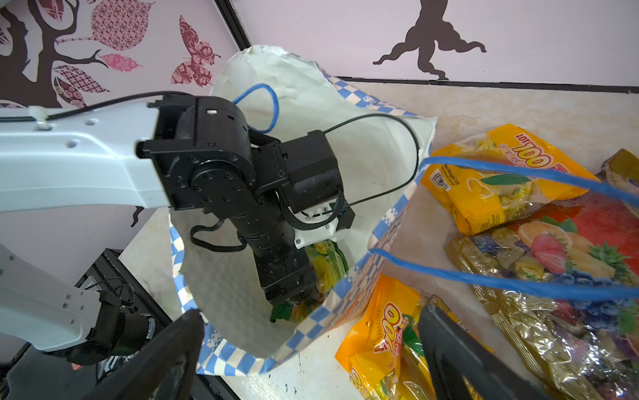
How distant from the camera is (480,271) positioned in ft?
0.986

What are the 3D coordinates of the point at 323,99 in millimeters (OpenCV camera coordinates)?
(17, -108, 285)

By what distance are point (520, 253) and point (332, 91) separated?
0.995 feet

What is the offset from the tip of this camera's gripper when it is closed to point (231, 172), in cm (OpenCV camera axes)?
(-5.5, -6.2, 6.5)

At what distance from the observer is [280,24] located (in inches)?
27.13

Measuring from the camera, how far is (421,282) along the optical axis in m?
0.341

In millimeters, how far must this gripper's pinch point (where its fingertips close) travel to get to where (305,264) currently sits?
183

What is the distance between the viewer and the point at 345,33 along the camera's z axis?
61.6cm

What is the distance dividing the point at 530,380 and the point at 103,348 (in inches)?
22.50

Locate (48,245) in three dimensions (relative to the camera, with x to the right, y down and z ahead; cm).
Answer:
(-62.1, 12.5, 53.2)

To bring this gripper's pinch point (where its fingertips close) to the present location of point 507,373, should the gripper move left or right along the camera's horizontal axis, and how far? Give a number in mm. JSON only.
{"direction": "right", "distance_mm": 52}

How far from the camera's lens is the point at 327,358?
0.332 m

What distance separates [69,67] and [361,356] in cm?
76.5

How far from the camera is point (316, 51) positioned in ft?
2.291

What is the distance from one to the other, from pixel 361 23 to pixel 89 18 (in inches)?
24.68

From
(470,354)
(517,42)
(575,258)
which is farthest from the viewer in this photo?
(517,42)

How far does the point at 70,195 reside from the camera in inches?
6.12

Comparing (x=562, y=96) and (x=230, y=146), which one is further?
(x=562, y=96)

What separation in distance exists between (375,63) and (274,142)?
1.805 ft

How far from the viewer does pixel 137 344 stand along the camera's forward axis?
39.5cm

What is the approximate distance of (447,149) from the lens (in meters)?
0.367

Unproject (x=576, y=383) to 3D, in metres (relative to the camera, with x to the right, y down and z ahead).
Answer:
(0.270, 0.184, 0.227)

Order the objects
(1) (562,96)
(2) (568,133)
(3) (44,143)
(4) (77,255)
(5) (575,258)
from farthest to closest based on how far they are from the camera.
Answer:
1. (4) (77,255)
2. (1) (562,96)
3. (2) (568,133)
4. (5) (575,258)
5. (3) (44,143)

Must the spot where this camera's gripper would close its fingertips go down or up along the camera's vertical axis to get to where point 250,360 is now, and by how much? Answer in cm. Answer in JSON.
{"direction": "down", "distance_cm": 5.7}

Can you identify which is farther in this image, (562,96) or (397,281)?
(562,96)

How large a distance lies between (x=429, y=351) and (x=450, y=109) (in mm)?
534

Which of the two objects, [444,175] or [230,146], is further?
[444,175]
